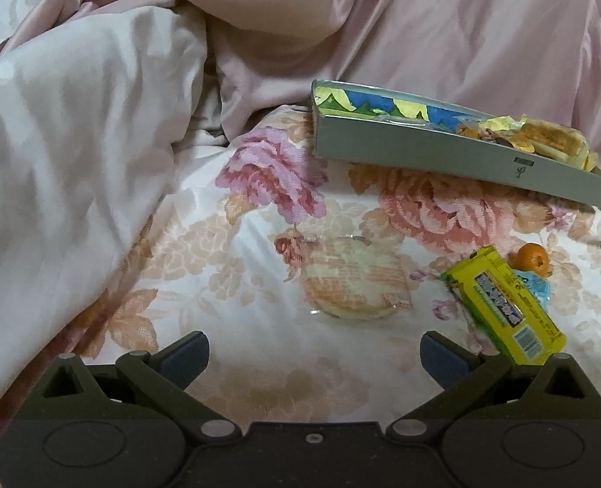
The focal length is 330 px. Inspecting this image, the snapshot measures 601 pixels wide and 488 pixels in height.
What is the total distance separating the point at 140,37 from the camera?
20.0 centimetres

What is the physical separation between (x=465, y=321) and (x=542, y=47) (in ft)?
1.942

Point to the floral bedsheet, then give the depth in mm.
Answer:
(245, 260), 232 mm

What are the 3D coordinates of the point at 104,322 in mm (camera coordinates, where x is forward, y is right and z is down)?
(172, -122, 47)

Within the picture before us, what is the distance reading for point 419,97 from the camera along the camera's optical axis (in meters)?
0.427

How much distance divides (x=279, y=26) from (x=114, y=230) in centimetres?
28.8

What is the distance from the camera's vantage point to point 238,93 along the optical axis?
346mm

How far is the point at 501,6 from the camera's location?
1.241 ft

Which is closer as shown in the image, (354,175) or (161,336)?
(161,336)

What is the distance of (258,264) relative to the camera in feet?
0.765

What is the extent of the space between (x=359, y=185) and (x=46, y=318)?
0.860 ft

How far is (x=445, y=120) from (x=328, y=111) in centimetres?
18.5

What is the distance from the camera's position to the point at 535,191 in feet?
0.804

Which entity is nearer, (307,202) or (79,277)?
(79,277)

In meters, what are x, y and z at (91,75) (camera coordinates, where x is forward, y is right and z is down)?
(0.155, -0.133, -0.107)

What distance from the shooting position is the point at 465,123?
325 millimetres

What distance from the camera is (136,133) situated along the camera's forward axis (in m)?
0.205

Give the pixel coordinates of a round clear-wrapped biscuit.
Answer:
(354, 281)

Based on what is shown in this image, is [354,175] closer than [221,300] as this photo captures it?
No
